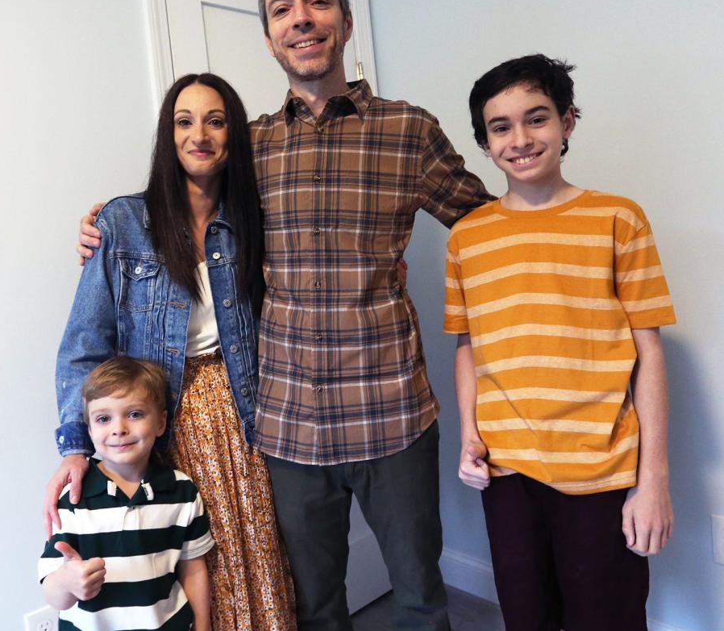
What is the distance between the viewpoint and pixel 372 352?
1.27 meters

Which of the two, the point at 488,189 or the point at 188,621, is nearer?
the point at 188,621

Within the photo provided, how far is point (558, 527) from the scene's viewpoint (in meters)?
1.19

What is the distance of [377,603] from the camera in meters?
2.13

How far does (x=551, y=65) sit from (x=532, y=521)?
88cm

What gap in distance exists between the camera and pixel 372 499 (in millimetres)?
1309

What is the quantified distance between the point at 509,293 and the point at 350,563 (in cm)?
126

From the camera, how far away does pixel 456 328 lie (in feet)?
4.26

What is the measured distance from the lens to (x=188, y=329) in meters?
1.27

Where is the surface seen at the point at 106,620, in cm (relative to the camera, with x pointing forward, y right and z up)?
(109, -45, -54)

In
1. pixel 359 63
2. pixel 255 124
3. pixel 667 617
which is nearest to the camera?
pixel 255 124

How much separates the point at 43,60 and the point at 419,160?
0.91m

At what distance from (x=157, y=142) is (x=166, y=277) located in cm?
28

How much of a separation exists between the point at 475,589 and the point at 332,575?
3.11 feet

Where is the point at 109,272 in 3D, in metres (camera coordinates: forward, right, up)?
(1.25, -0.51, 0.09)

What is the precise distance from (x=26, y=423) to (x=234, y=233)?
0.67m

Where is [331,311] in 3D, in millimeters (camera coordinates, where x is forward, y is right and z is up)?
(1263, -62, 9)

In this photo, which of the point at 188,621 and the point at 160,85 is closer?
the point at 188,621

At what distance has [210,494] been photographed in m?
1.24

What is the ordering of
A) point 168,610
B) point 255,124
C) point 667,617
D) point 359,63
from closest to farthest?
1. point 168,610
2. point 255,124
3. point 667,617
4. point 359,63

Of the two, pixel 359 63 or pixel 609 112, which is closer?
pixel 609 112

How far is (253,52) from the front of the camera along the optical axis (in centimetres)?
187

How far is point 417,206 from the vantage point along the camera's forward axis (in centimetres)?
137
